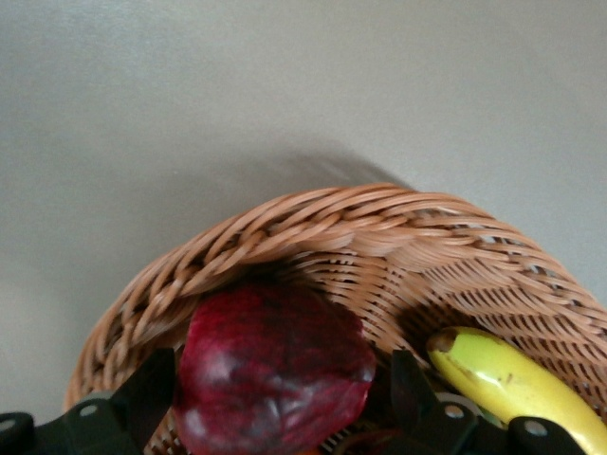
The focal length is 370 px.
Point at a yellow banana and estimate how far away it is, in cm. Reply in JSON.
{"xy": [489, 372], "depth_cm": 17.7}
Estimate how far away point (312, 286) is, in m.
0.193
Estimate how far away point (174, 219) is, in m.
0.192
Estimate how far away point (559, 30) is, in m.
0.189
